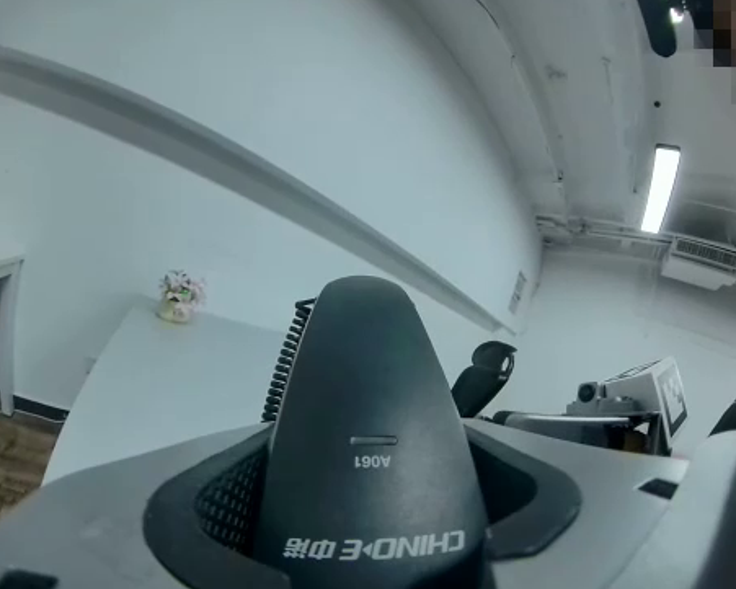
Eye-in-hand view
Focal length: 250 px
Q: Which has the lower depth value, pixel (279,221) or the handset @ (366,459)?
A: The handset @ (366,459).
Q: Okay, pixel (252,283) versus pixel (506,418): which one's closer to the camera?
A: Pixel (506,418).
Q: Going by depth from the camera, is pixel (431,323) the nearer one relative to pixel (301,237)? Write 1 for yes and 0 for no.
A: 0
